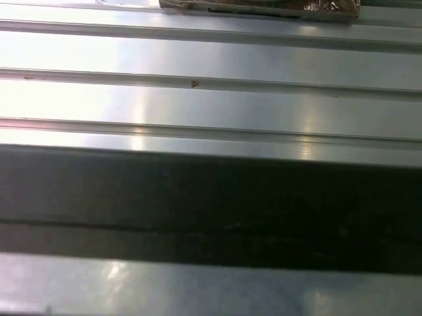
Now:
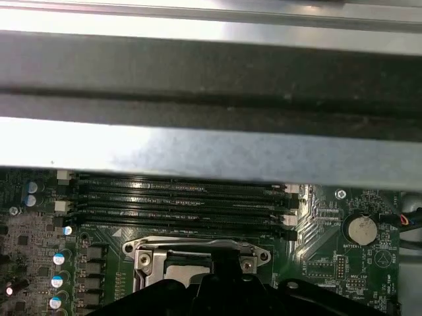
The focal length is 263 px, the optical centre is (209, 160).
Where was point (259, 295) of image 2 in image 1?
out of view
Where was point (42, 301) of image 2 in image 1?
out of view
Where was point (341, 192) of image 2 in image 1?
hidden
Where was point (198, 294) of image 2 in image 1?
out of view
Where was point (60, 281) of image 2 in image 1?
out of view
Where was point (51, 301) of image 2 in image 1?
out of view
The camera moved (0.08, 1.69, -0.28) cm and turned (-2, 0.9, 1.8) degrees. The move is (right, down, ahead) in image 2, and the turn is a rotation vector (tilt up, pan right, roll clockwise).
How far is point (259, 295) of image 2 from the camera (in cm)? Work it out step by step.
In image 1: out of view, so can't triangulate
Estimated depth ≈ 9.7 cm
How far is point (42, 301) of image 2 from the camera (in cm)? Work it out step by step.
In image 1: out of view, so can't triangulate
Estimated depth ≈ 17.9 cm
